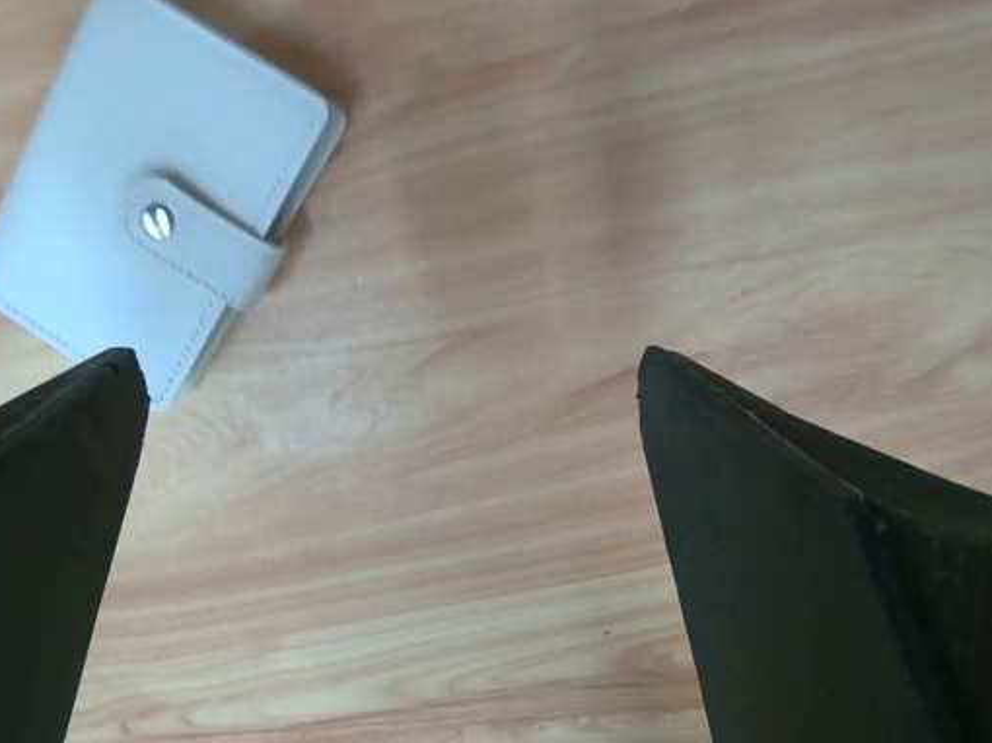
the card holder at 160,177 lateral side vs the fingertips - Left.
lens-to-card holder at 160,177 distance - 0.227 m.
